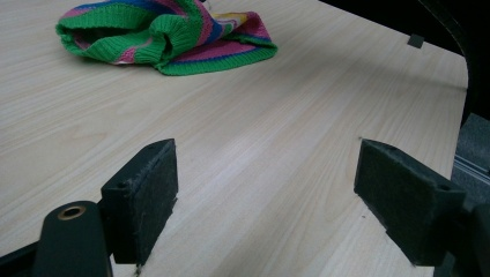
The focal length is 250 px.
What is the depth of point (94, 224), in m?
0.057
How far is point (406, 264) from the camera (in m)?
0.157
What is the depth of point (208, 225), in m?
0.158
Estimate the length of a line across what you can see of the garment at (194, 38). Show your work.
Actual size ≈ 22.3 cm
Endpoints: (60, 38), (269, 38)
Size in the image = 269 - 60 = 209 px
